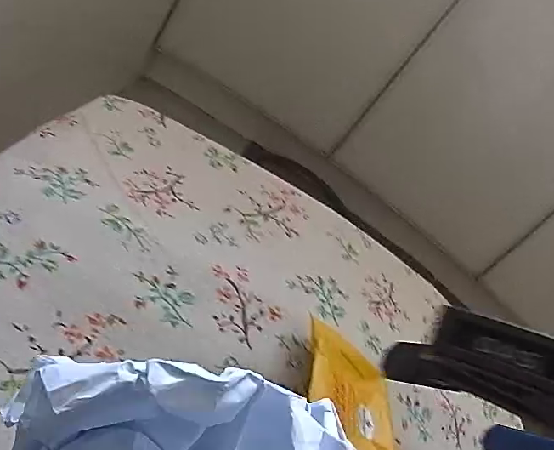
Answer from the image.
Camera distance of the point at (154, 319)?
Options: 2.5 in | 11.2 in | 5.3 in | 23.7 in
11.2 in
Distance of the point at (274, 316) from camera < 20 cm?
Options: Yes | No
No
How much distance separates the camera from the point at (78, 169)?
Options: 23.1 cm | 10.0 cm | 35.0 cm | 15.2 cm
35.0 cm
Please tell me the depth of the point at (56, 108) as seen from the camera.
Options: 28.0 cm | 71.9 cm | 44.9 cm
71.9 cm
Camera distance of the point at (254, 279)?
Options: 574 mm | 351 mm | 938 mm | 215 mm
351 mm
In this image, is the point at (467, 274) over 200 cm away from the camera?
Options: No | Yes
No
